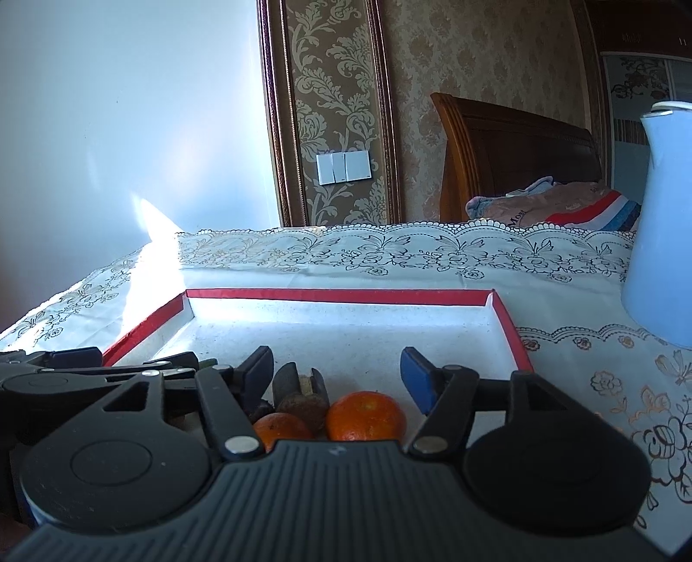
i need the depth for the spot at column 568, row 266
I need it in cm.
Around 35.5 centimetres.
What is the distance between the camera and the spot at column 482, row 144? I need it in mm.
The depth is 1077 millimetres.
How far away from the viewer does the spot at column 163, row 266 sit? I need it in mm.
520 millimetres, roughly.
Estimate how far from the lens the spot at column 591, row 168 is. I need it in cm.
It's about 166.1 centimetres away.
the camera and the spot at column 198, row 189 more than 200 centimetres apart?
no
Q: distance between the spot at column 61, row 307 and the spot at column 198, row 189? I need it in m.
0.522 metres
